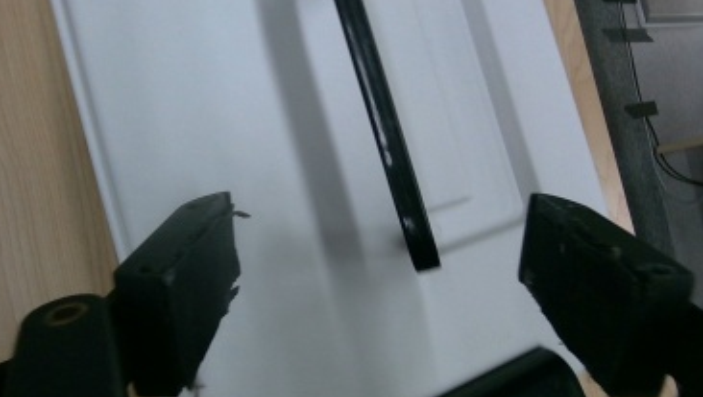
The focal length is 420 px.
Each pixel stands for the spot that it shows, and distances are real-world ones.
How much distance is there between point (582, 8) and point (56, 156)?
1.432m

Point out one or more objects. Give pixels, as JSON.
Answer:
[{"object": "handle", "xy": [381, 117]}]

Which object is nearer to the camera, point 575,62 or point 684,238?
point 575,62

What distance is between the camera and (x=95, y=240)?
23.3 cm

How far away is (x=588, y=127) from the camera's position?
36.8 cm

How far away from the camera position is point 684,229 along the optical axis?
1268mm

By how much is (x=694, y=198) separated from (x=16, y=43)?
1.649 meters

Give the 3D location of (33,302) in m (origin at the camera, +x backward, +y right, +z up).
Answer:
(-0.220, -0.171, -0.056)

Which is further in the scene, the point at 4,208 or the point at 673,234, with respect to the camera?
the point at 673,234

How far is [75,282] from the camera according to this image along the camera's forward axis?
8.95 inches

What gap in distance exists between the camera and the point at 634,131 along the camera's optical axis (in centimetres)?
125.4

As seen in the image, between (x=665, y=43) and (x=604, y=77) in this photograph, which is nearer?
(x=604, y=77)

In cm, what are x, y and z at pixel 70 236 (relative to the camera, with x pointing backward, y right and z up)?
(-22.9, -15.7, -2.2)

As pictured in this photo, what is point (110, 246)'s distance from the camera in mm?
235

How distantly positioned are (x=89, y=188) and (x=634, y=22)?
1.589 meters

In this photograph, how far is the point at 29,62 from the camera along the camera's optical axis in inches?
9.16

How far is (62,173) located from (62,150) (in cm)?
1.3

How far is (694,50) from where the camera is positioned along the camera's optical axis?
138.3 centimetres
